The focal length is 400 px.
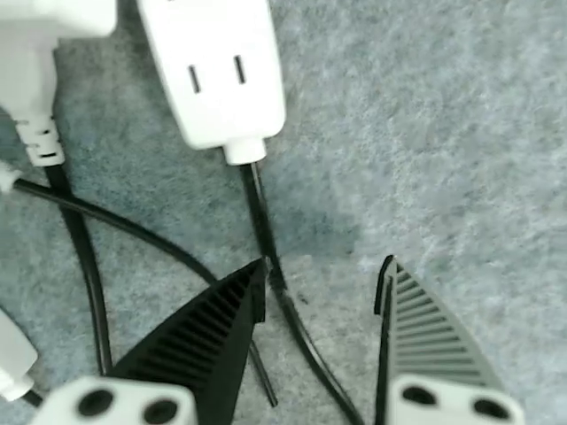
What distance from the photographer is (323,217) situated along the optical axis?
0.437 feet

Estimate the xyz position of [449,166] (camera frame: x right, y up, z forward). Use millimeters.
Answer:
(53, 13, 123)

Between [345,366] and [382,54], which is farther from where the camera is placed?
[345,366]

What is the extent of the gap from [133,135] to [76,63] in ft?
0.09

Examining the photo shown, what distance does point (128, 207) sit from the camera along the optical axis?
13.8 centimetres

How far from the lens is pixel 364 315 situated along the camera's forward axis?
5.62 inches

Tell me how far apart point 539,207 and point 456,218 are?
2.4 cm

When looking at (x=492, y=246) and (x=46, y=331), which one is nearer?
(x=492, y=246)

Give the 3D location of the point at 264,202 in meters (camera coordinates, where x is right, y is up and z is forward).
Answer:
(-0.004, 0.002, 0.131)

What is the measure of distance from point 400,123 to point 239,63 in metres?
0.05

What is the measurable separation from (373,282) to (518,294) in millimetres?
48

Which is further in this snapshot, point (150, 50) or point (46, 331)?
point (46, 331)

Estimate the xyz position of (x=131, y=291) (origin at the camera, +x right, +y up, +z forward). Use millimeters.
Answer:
(-54, -31, 151)

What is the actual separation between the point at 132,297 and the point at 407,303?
0.329 ft

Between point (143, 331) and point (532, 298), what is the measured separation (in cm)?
14.0

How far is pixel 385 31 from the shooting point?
0.11m

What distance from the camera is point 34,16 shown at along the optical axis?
8.6cm

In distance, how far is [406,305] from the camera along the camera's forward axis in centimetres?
10.3

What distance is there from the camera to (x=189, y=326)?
0.10 metres

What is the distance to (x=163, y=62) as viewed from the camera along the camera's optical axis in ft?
0.34

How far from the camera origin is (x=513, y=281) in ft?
0.44
